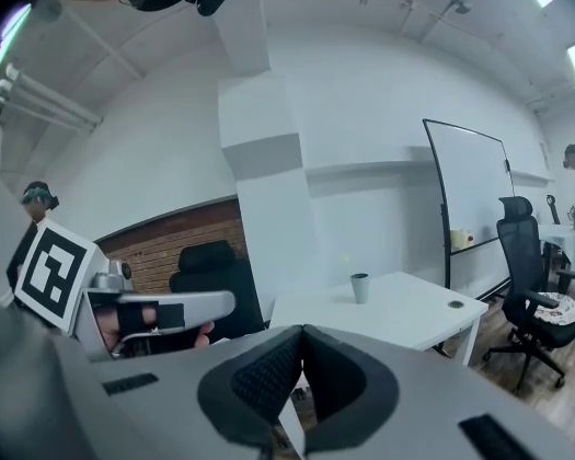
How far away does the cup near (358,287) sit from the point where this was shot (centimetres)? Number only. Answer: 62.2
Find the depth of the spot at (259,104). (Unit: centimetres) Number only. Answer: 79.5
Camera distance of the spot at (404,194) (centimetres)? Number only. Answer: 105.4
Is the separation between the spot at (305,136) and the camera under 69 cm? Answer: No
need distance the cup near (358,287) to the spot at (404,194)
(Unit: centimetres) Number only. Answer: 88.4
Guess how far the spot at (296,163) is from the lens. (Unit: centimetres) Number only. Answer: 91.6
